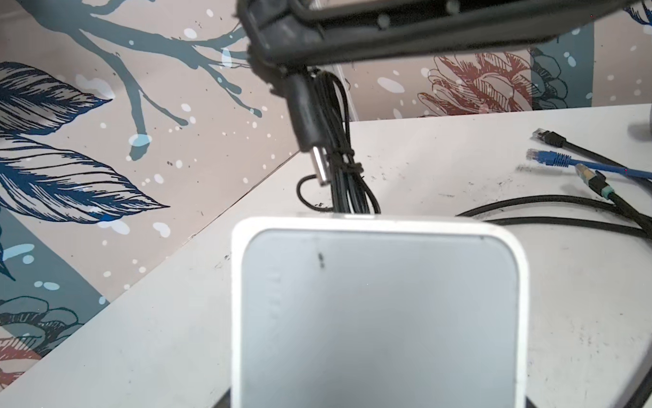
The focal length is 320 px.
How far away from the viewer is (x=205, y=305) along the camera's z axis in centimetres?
39.7

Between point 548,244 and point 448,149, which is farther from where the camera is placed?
point 448,149

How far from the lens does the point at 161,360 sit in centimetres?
35.2

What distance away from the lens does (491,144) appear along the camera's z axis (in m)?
0.429

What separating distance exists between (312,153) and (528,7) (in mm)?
57

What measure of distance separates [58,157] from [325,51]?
21.10 inches

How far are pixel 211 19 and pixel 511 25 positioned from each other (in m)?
0.638

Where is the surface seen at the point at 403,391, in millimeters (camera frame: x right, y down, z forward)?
(18, 41, 73)

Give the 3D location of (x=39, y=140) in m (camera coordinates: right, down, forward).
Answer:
(-0.360, -0.075, 0.472)

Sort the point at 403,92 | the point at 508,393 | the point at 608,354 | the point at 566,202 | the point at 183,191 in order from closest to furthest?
the point at 508,393
the point at 608,354
the point at 566,202
the point at 183,191
the point at 403,92

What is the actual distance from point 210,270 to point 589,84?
0.612 metres

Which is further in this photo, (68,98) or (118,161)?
(118,161)

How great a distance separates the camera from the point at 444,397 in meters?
0.072

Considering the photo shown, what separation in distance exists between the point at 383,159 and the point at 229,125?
0.303 meters

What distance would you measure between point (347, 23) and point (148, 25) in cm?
57.6

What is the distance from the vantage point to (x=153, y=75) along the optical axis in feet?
1.805

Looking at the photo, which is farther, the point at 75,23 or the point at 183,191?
the point at 183,191

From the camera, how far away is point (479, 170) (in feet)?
1.292

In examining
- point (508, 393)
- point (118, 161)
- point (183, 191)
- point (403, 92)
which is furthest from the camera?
point (403, 92)

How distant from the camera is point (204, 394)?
29.5 centimetres

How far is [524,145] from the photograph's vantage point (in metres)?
0.397

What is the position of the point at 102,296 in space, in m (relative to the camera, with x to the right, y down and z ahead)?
(-0.317, 0.126, 0.519)

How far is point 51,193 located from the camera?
0.482 m
